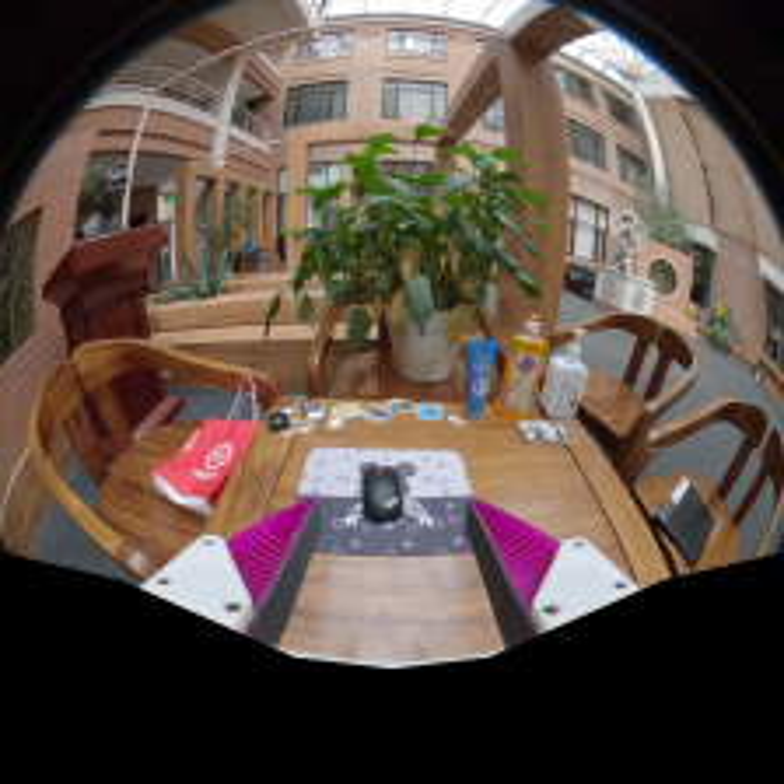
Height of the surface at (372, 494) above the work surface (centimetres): 3.0
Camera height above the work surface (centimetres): 34.6
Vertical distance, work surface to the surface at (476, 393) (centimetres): 4.9
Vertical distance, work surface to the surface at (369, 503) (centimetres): 2.4
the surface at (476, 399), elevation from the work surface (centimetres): 3.5
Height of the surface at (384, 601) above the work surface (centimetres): 0.0
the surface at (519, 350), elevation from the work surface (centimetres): 14.7
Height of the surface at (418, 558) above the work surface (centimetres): 0.0
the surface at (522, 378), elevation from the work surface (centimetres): 9.2
